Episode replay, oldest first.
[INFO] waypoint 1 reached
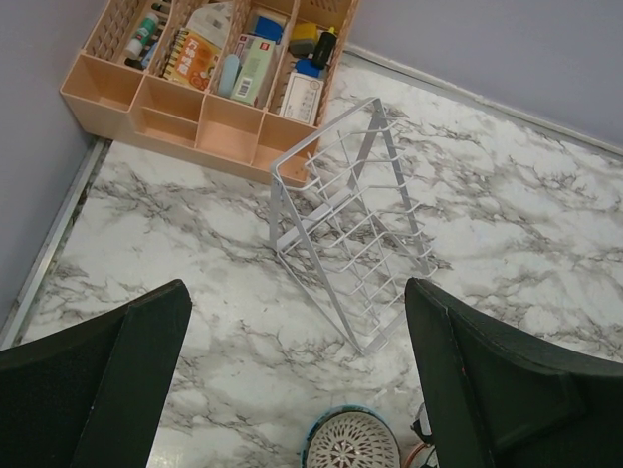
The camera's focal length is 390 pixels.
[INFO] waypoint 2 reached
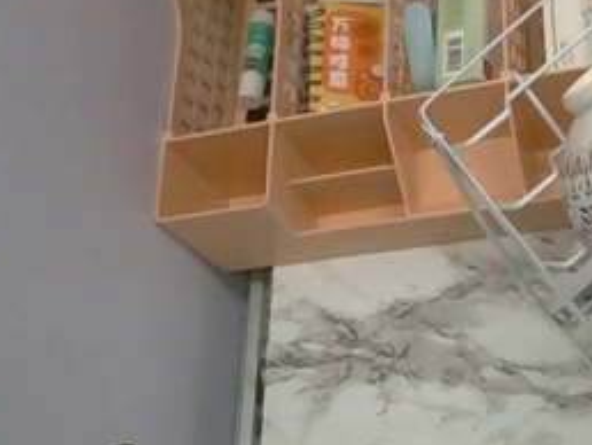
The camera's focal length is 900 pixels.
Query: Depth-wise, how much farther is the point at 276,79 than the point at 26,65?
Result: around 9.7 centimeters
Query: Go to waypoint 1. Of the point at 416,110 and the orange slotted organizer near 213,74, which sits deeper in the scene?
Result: the point at 416,110
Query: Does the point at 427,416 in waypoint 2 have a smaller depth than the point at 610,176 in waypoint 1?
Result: yes
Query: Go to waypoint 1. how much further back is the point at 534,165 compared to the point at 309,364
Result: around 19.5 centimeters
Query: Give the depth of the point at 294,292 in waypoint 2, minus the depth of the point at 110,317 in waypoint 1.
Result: 56.2 centimeters
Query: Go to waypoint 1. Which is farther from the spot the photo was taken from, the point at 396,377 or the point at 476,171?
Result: the point at 476,171
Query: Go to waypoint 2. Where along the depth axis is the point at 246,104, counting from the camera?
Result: around 74.0 centimeters
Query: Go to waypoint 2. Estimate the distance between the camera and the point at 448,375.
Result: around 58.4 centimeters
